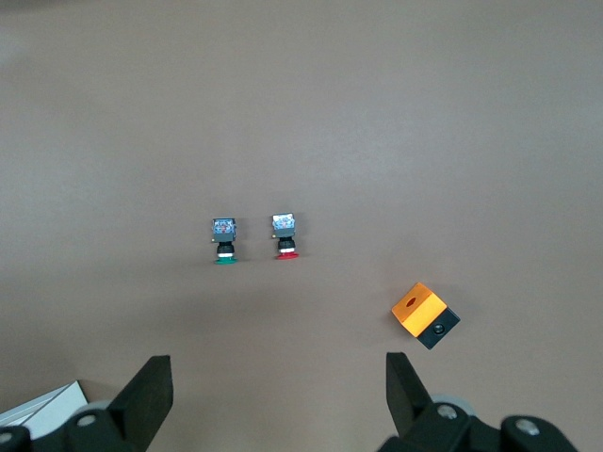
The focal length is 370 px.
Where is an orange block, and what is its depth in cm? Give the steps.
Position in the image: (419, 308)
Edge pixels: (402, 325), (433, 293)
Span in the image = √((433 − 402)² + (325 − 293)²) = 45 px
True span ≈ 7.1 cm
Depth = focal length × true span / span in the image = 370 × 7.1 / 45 = 58.4 cm
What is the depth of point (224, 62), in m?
0.62
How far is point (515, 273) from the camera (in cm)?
65.1
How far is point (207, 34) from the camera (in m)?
0.62
